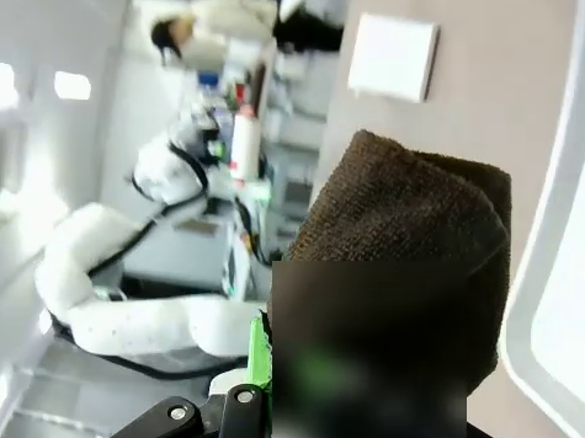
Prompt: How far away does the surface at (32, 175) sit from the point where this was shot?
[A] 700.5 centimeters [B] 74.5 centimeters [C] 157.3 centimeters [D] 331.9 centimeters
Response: [D]

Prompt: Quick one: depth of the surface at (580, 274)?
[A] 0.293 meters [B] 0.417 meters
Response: [A]

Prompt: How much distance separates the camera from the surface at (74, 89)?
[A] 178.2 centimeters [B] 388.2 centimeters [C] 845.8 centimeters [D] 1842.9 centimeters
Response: [B]

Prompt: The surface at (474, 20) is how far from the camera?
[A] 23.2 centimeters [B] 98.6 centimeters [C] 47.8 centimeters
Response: [C]

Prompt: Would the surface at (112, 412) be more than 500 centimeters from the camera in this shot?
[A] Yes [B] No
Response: [B]

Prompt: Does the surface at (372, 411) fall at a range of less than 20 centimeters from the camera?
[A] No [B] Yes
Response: [B]

